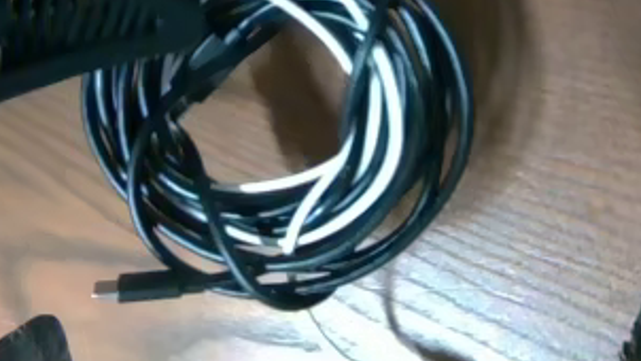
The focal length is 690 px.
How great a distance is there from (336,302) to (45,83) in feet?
0.415

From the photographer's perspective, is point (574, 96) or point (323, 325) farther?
point (323, 325)

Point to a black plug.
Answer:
[117, 287]

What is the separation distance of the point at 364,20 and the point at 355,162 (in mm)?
40

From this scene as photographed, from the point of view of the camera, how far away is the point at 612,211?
8.36 inches

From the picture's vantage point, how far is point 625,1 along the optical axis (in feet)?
0.693

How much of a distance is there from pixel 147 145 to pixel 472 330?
121mm

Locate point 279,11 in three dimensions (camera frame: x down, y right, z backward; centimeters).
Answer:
(-5.2, -1.3, -20.9)

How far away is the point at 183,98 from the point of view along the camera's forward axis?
216 millimetres

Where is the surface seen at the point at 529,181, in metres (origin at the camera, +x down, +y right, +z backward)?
(0.000, 0.068, -0.224)

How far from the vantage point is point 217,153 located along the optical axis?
10.91 inches

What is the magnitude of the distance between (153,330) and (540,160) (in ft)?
0.553

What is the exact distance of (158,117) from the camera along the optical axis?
211 millimetres

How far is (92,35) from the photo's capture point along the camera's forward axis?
184 millimetres

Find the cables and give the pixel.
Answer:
(285,119)

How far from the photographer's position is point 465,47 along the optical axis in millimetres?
234

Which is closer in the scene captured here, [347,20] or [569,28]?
[347,20]

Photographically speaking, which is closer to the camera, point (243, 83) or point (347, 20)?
point (347, 20)

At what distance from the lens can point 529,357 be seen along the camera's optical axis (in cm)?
22.3
